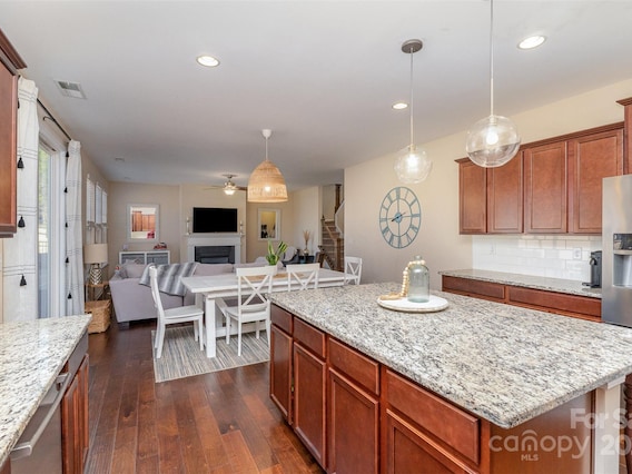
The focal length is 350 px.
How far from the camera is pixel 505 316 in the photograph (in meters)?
1.85

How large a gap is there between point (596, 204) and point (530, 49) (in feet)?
4.57

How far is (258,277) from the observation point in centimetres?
419

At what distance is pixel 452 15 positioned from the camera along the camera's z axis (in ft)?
6.47

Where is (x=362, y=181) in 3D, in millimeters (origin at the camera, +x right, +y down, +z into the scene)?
(860, -1012, 6338)

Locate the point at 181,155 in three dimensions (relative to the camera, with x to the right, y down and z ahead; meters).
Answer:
(-2.13, -1.31, 5.62)

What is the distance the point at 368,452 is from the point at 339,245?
24.5 feet

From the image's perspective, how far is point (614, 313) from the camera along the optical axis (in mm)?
2419

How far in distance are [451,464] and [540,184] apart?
2.96 m

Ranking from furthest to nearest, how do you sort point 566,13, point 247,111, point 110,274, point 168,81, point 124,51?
point 110,274 → point 247,111 → point 168,81 → point 124,51 → point 566,13

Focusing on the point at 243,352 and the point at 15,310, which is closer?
the point at 15,310

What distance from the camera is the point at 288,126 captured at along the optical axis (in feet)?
13.2

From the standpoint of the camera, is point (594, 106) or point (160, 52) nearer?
point (160, 52)

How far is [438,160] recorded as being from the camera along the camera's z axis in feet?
15.3

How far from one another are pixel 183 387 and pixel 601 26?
13.4ft

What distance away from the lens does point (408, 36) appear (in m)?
2.19

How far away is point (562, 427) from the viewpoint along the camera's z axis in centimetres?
113

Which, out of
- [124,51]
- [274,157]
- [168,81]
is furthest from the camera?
[274,157]

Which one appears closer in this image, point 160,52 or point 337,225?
point 160,52

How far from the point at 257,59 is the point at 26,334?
214cm

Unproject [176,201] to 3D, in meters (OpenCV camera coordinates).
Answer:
(-3.76, -0.95, 9.53)

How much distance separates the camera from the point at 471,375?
111 centimetres

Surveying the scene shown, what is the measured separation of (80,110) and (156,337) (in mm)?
2651
